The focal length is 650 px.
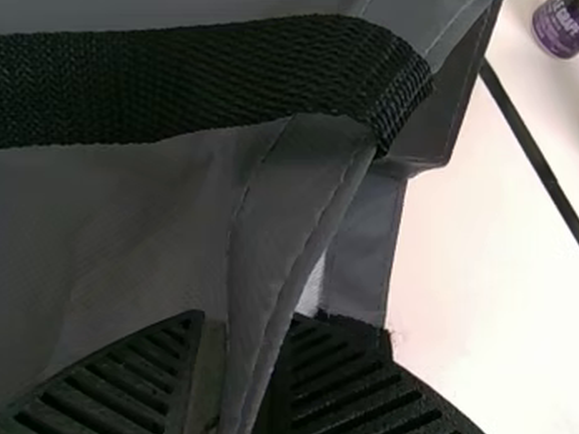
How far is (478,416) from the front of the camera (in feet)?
1.42

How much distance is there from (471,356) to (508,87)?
0.822ft

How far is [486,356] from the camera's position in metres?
0.45

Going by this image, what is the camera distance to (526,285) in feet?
1.62

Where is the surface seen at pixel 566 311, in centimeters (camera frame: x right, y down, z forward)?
(21.6, 7.4, 50.2)

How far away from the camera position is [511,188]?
1.729 ft

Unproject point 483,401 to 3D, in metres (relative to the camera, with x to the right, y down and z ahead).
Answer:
(0.133, 0.127, 0.438)

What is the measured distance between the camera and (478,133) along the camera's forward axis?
1.756ft

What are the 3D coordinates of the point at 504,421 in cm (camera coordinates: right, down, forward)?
(14.9, 14.2, 43.9)

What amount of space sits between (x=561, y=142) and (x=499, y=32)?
11.3 centimetres

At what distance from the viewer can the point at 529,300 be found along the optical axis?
49.1 centimetres

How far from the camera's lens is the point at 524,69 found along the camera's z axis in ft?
1.93

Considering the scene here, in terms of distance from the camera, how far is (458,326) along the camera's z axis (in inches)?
17.84

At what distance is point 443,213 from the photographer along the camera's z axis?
487mm
